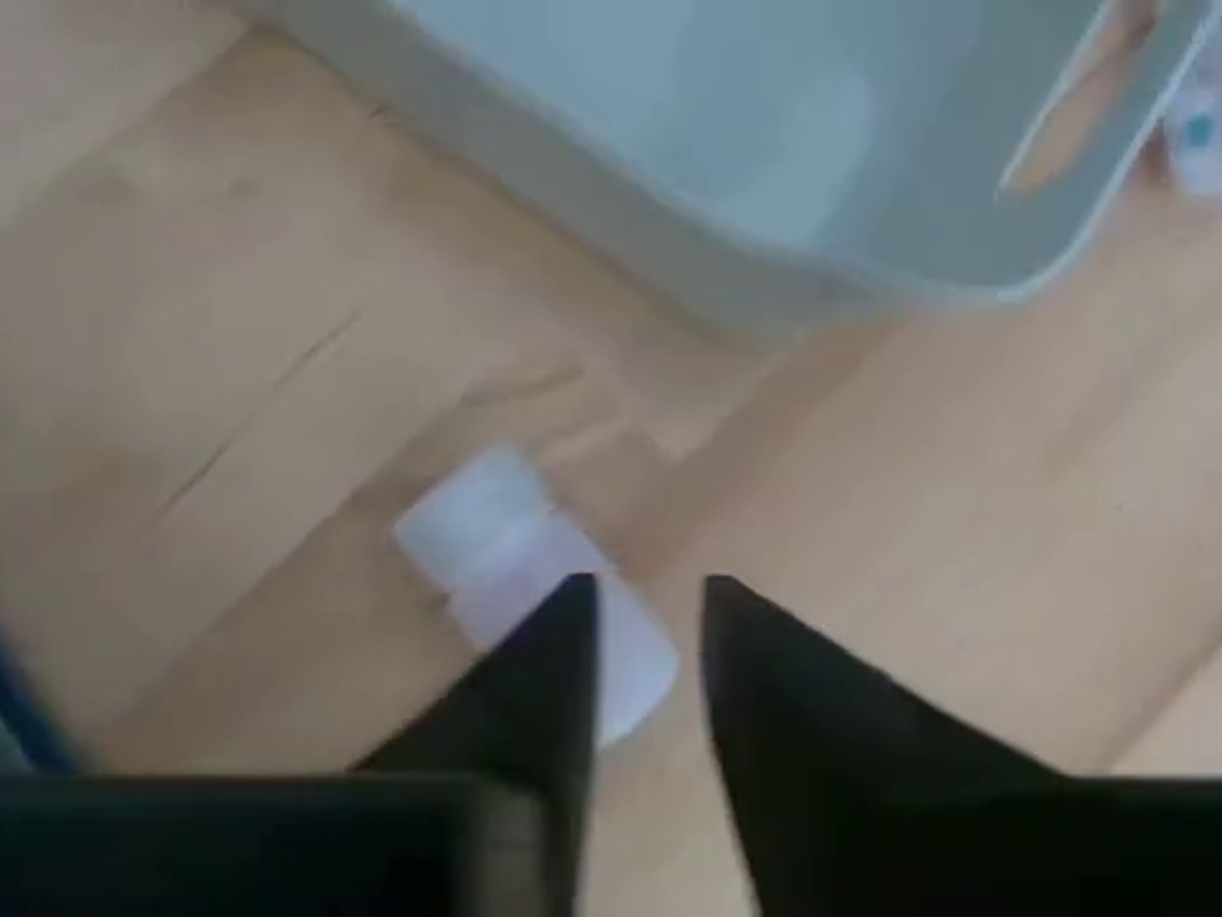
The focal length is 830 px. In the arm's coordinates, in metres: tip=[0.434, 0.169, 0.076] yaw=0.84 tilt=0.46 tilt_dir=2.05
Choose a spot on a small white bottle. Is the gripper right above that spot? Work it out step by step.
Small white bottle: at (497, 546)
Spot straight below the gripper: (573, 565)
Error right in the image ≈ -0.017 m
Error up in the image ≈ 0.005 m
Image right, in the arm's axes = (cos(yaw), sin(yaw)) = (cos(0.84), sin(0.84)) = (0.667, 0.745)
Image up, in the arm's axes = (-sin(yaw), cos(yaw)) = (-0.745, 0.667)
Move = error right · image right + error up · image up = -0.017 · (0.667, 0.745) + 0.005 · (-0.745, 0.667) = (-0.015, -0.009) m
Target = tip + move = (0.434, 0.169) + (-0.015, -0.009) = (0.419, 0.160) m
Distance to move = √((-0.015)² + (-0.009)²) = 0.017 m
Lined up (within 0.02 m)? 0.017 < 0.02, so yes
